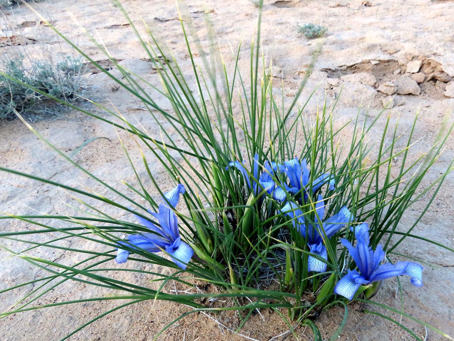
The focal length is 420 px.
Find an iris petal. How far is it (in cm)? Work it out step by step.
Location: (399, 272)
Endpoints: (373, 272), (421, 272)
Apparent size = 421 − 373 = 48 px
Physical size ≈ 4.3 cm
Distance = focal length × physical size ÷ apparent size = 420 × 4.3 ÷ 48 = 37.6 cm
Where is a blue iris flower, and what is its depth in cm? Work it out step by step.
Location: (372, 266)
Endpoints: (348, 271), (423, 268)
Apparent size = √((423 − 348)² + (271 − 268)²) = 75 px
Physical size ≈ 6.8 cm
Distance = focal length × physical size ÷ apparent size = 420 × 6.8 ÷ 75 = 38.1 cm
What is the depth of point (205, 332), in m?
0.46
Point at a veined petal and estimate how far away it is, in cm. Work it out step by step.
Location: (363, 248)
Endpoints: (361, 223), (367, 277)
Apparent size = √((367 − 361)² + (277 − 223)²) = 54 px
Physical size ≈ 5.1 cm
Distance = focal length × physical size ÷ apparent size = 420 × 5.1 ÷ 54 = 39.7 cm
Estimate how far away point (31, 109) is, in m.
0.89
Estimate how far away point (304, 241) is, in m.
0.42
